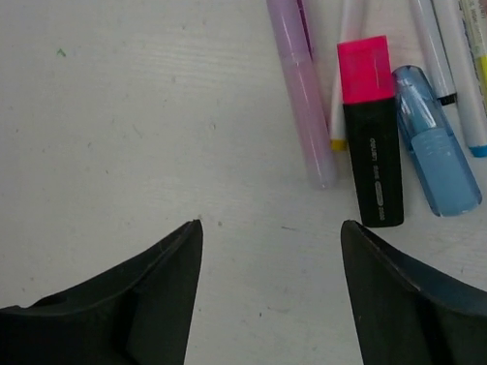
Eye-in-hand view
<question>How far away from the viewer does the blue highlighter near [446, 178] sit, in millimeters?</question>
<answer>That's 203 millimeters.</answer>
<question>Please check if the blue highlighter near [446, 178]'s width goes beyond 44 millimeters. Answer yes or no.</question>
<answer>no</answer>
